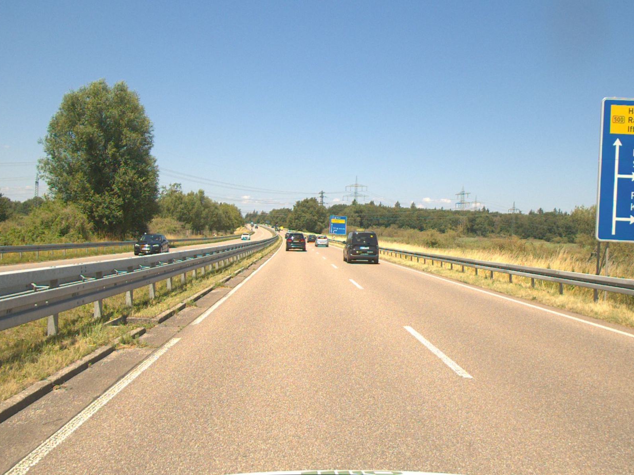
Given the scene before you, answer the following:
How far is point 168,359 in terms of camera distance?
7674 millimetres

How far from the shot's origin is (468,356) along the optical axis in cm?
829

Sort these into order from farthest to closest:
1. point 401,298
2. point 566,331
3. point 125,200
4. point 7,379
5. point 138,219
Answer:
point 138,219 > point 125,200 > point 401,298 > point 566,331 > point 7,379

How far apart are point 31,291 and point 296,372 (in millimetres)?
3985

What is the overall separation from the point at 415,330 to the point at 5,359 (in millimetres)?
6132

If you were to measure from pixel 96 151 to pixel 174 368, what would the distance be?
53994 millimetres

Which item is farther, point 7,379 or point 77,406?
point 7,379

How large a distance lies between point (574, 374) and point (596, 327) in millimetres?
4531

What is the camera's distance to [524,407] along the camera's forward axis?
5.89m

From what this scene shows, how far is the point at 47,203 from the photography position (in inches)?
2092

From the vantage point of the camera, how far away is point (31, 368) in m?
6.55

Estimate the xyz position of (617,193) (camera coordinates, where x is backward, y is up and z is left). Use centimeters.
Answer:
(-1639, 106, -772)

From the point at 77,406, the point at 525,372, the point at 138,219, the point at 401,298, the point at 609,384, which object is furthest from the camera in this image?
the point at 138,219

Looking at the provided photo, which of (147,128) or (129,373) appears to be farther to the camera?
(147,128)

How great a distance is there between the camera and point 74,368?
6.73m

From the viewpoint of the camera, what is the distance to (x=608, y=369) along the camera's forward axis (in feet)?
24.8

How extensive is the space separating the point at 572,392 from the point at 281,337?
4.45 meters

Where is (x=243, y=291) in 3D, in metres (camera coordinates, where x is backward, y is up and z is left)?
(-17.08, -1.38, 1.96)

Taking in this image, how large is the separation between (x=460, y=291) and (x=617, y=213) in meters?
4.56

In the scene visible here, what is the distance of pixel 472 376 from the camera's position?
7.13 metres

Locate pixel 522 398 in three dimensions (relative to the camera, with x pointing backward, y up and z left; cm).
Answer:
(-625, -149, -200)

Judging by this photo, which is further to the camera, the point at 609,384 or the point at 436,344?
the point at 436,344

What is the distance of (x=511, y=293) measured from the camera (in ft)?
59.4
